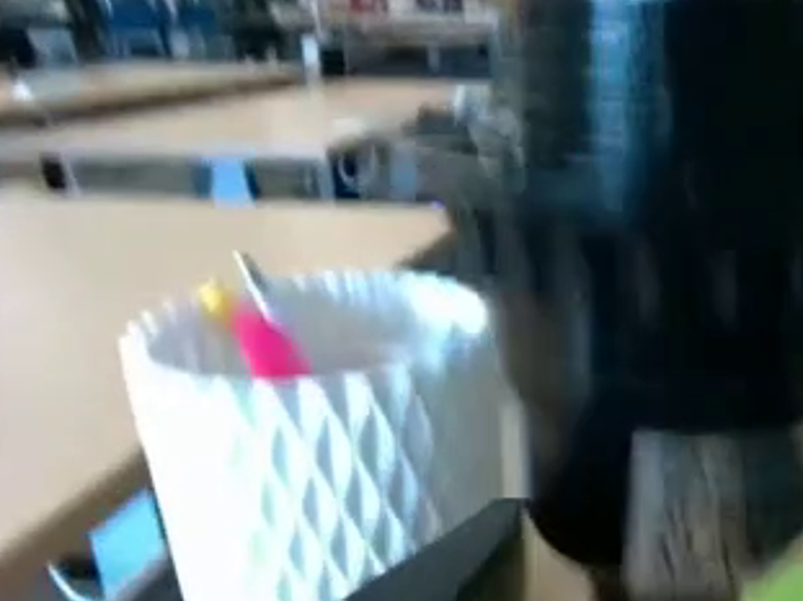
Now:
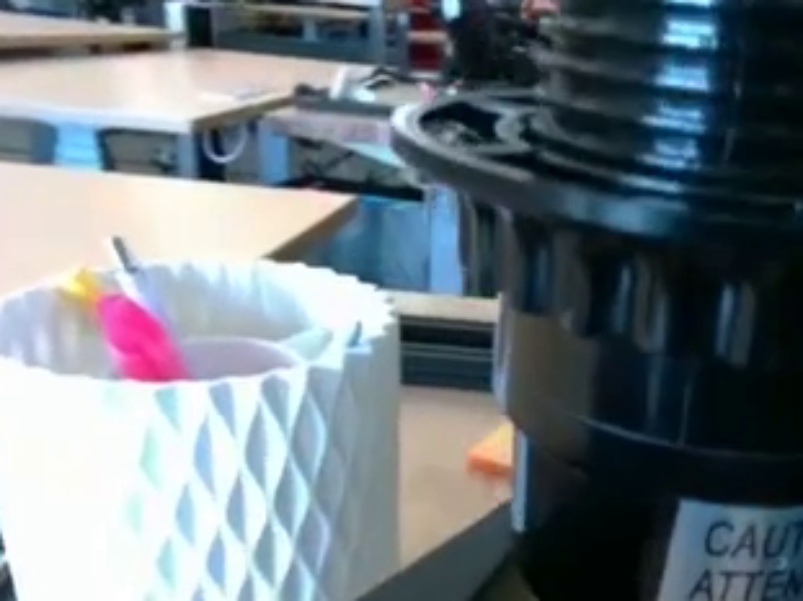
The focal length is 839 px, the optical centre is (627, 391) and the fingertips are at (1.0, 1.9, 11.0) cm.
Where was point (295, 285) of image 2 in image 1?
[404, 291]
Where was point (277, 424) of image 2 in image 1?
[383, 415]
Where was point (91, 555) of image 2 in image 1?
[234, 543]
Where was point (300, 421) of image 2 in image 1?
[408, 413]
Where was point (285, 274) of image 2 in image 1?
[395, 282]
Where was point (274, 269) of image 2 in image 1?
[386, 278]
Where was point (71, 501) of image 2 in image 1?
[216, 494]
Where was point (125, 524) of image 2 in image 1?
[260, 516]
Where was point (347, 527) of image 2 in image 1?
[452, 512]
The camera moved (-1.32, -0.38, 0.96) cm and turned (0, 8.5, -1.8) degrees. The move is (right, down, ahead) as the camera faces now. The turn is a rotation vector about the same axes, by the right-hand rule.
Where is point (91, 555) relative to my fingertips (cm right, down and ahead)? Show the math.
Match in image 1: (234, 543)
Lens distortion: small, but the parallax is too slight for a reliable depth
Depth ≈ 22.2 cm
Right of the camera ≈ -14.4 cm
Down from the camera ≈ 4.4 cm
From the fingertips = (right, down, depth) - fingertips = (-14.4, 4.4, 22.2) - (1.0, 1.9, 11.0) = (-15.4, 2.5, 11.2) cm
Between the fingers? no
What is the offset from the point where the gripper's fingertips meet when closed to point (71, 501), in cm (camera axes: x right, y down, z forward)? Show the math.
Match in image 1: (216, 494)
Lens distortion: small
Without the rotation = (216, 494) rotated by (0, -8.5, 1.8) degrees = (45, 487)
Shift in x = 45 - 71 = -26 px
Pixels from centre = 45 - 627 = -582 px
Depth = (focal length × move right - pixels from centre × move ahead) / shift = (839 × (-1.32) - (-582) × 0.96) / (-26) = (-1107.48 - (-558.72)) / (-26) = -548.76 / (-26) = 21.1 cm
Right of the camera ≈ -14.1 cm
Down from the camera ≈ 2.8 cm
From the fingertips = (right, down, depth) - fingertips = (-14.1, 2.8, 21.1) - (1.0, 1.9, 11.0) = (-15.1, 0.9, 10.1) cm
Between the fingers? no
